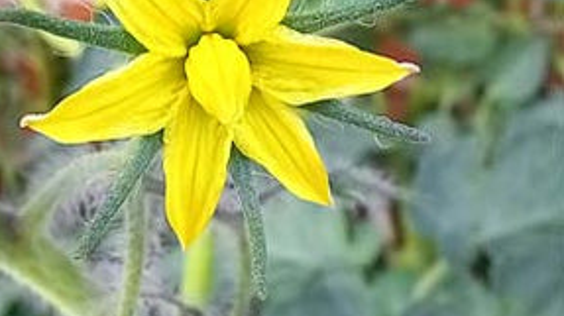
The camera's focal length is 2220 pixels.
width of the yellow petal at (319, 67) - 4 mm
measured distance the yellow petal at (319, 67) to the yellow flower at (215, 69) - 7 mm
